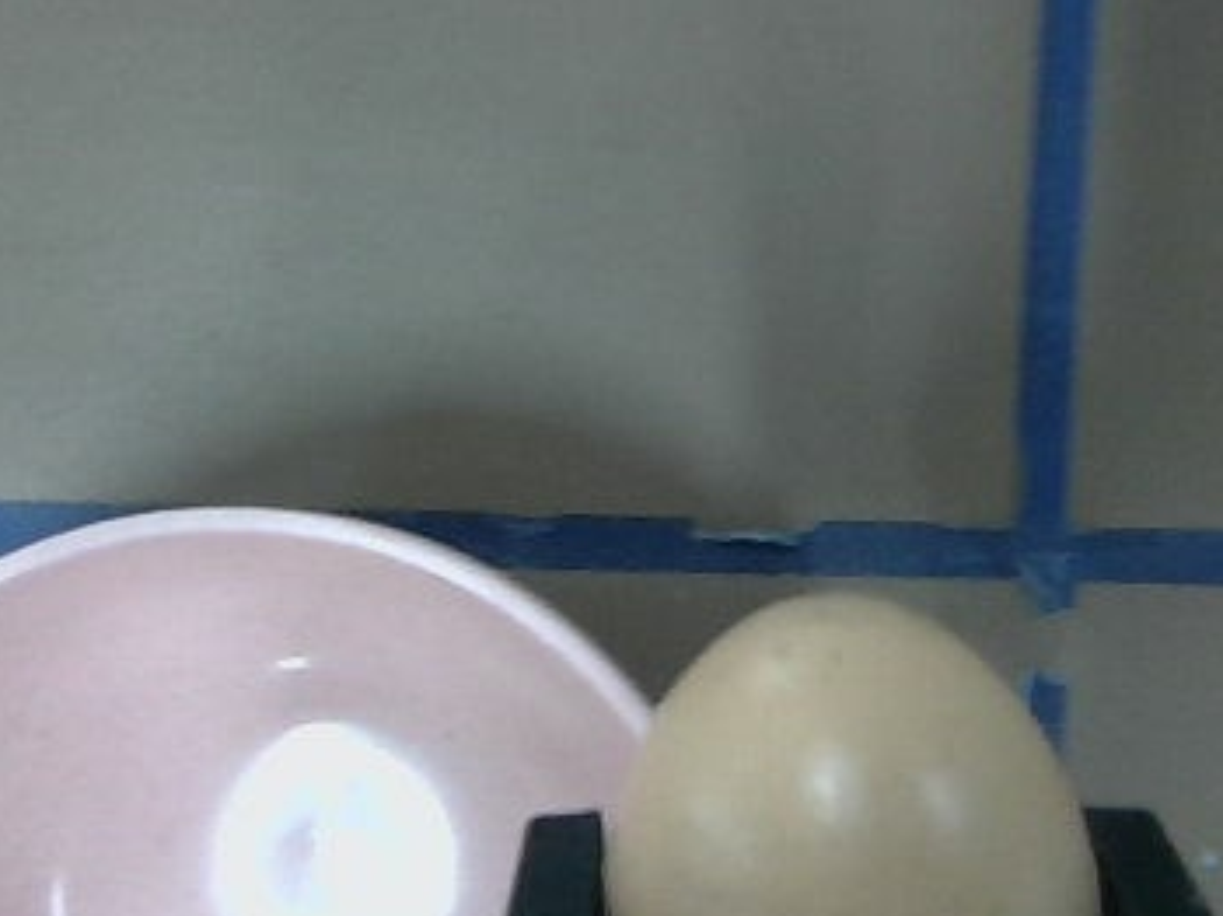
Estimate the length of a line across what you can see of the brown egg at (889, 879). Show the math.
Physical span ≈ 4.2 cm
Opposite edges: (606, 879), (1095, 879)
Apparent span = 1095 - 606 = 489 px
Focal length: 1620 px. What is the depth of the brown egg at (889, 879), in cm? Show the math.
Distance = focal length · physical span / apparent span = 1620 · 4.2 / 489 = 13.9 cm
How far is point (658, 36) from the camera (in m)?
0.30
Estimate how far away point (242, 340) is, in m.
0.30
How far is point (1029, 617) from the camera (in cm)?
30.2
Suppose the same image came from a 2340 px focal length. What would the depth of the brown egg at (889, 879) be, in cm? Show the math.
Distance = focal length · physical span / apparent span = 2340 · 4.2 / 489 = 20.1 cm
